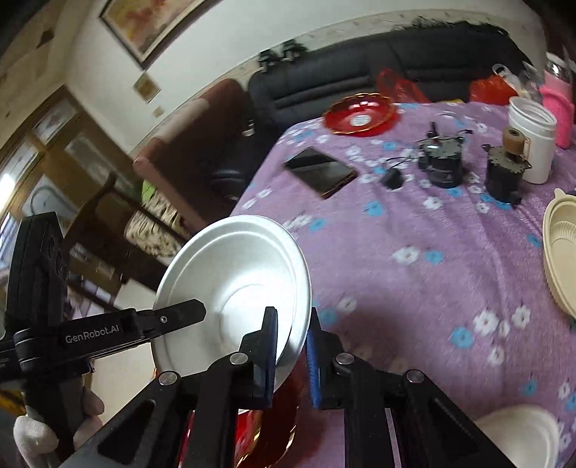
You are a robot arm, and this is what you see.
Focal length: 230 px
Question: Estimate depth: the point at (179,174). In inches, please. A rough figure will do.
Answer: 45 in

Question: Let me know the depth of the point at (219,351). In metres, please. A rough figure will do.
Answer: 0.14 m

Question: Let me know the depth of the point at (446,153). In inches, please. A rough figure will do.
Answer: 9 in

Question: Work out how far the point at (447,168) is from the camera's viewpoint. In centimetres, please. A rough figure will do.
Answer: 24 cm

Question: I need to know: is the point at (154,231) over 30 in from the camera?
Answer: Yes

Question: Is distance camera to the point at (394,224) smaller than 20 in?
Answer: Yes

